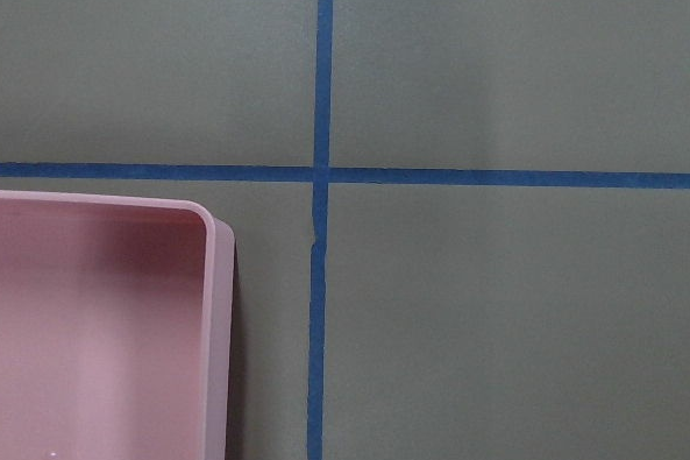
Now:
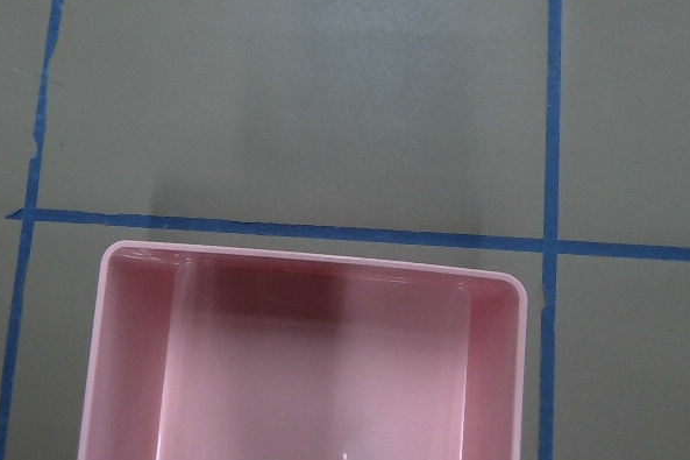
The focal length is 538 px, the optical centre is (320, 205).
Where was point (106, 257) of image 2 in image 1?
out of view
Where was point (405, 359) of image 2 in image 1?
[160, 305]
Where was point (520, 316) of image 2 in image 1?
[206, 247]
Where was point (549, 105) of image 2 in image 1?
[320, 11]
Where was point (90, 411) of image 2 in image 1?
out of view
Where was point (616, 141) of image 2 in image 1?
[393, 51]
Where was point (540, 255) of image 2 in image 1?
[310, 185]
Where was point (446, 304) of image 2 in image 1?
[205, 242]
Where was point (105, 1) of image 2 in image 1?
out of view
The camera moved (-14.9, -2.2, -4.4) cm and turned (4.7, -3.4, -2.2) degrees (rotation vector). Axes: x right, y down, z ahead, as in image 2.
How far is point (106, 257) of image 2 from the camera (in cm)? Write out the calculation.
Match in image 1: out of view, so can't triangulate
Estimated depth ≈ 31.6 cm
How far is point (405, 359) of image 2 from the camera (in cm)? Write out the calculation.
Match in image 1: (160, 305)
Lens distortion: small
With the camera's turn undone = (160, 305) rotated by (-4.7, 3.4, 2.2) degrees = (187, 344)
Parallax in x = 187 - 405 = -218 px
Pixels from centre = 187 - 320 = -133 px
Depth = (focal length · move right - pixels from centre · move ahead) / parallax = (538 · (-14.9) - (-133) · (-4.4)) / (-218) = (-8016.2 - 585.2) / (-218) = -8601.4 / (-218) = 39.5 cm
